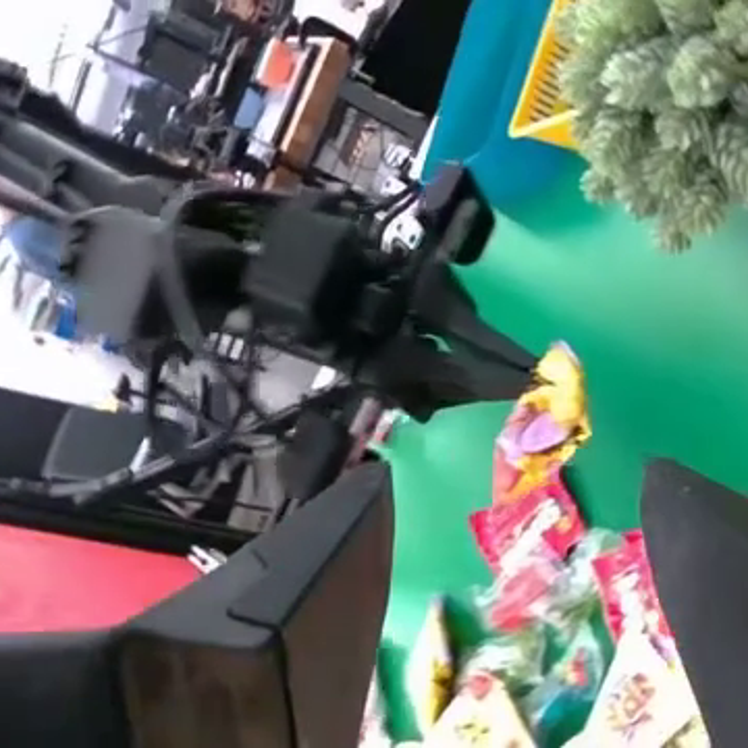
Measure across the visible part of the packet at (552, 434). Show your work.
Actual size: about 3.1 cm
Opposite edges: (512, 412), (576, 448)
Apparent size = sqrt((576 - 512)^2 + (448 - 412)^2) = 73 px
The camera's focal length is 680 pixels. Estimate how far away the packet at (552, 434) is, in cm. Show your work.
Depth = focal length * actual size / apparent size = 680 * 3.1 / 73 = 28.9 cm
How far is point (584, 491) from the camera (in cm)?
38.5
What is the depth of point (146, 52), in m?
3.28
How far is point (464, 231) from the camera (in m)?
0.35
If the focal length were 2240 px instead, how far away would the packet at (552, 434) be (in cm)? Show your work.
Depth = focal length * actual size / apparent size = 2240 * 3.1 / 73 = 95.1 cm
